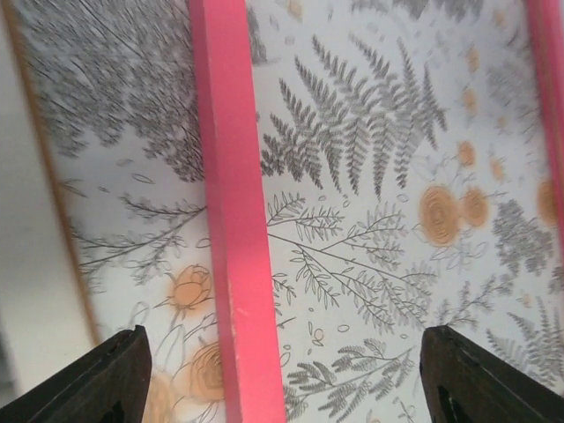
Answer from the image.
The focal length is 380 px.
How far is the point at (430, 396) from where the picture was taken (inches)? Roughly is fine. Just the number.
4

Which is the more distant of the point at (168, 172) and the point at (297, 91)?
point at (297, 91)

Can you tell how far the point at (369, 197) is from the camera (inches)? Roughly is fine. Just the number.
9

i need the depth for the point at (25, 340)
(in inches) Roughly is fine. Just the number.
5

